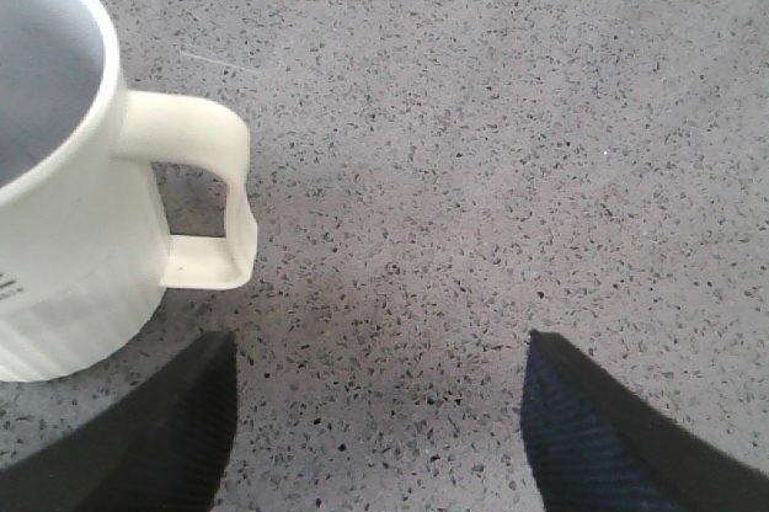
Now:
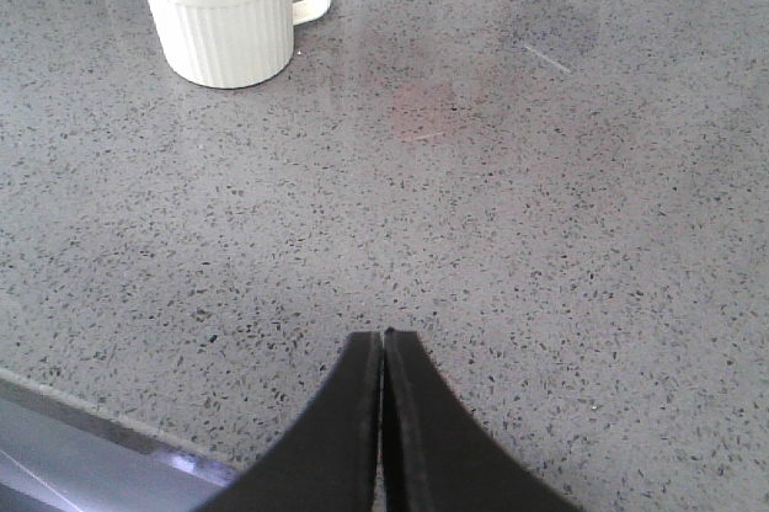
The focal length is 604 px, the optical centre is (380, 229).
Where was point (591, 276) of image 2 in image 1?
out of view
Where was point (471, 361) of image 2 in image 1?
out of view
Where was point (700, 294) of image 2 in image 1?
out of view
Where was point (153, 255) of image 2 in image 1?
out of view
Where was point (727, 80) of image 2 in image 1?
[412, 167]
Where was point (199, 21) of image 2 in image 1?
out of view
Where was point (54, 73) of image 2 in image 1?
out of view
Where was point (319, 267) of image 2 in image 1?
out of view
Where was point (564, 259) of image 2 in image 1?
out of view
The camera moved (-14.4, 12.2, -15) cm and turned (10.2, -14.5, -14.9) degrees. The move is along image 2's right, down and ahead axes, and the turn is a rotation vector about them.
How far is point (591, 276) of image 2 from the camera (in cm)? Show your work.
In image 1: out of view, so can't triangulate
Depth: about 28.3 cm
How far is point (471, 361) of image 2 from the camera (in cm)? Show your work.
In image 1: out of view, so can't triangulate
Depth: about 25.3 cm
